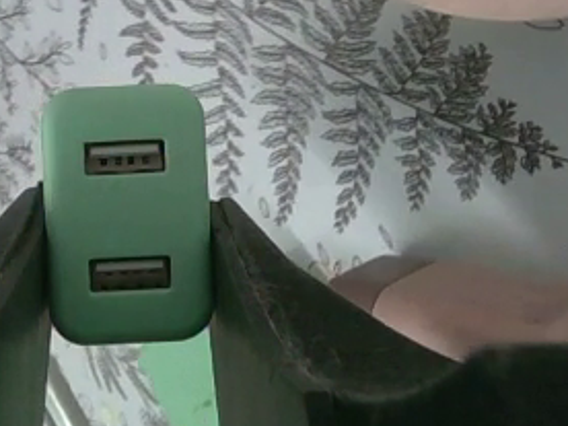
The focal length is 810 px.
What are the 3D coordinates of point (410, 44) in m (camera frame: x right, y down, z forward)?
(0.025, -0.034, 0.167)

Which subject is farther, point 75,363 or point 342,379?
point 75,363

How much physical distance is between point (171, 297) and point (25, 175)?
0.174 m

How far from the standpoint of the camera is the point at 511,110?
157mm

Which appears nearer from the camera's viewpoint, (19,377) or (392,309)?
(19,377)

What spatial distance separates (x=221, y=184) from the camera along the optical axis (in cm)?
21.3

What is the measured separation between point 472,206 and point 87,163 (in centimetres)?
8.1

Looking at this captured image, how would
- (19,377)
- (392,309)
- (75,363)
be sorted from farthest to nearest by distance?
(392,309)
(75,363)
(19,377)

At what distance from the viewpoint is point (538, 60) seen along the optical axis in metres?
0.152

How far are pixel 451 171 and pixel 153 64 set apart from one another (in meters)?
0.092

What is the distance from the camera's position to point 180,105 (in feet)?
0.407

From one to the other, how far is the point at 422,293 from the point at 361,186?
0.036 m

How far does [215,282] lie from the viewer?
0.100m

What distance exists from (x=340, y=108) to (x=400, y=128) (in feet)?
0.050

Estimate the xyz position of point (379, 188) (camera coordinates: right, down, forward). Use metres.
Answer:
(0.020, -0.006, 0.181)

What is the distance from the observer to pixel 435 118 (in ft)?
0.552

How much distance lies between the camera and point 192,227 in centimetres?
12.3

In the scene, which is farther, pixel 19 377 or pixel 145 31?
pixel 145 31

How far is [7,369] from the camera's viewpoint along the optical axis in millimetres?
69

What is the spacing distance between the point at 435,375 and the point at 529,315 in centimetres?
11.4

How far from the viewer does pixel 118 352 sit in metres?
0.262

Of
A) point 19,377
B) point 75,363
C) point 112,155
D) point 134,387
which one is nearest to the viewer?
point 19,377

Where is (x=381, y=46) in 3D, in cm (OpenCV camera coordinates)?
(2.0, -3.5, 17.1)
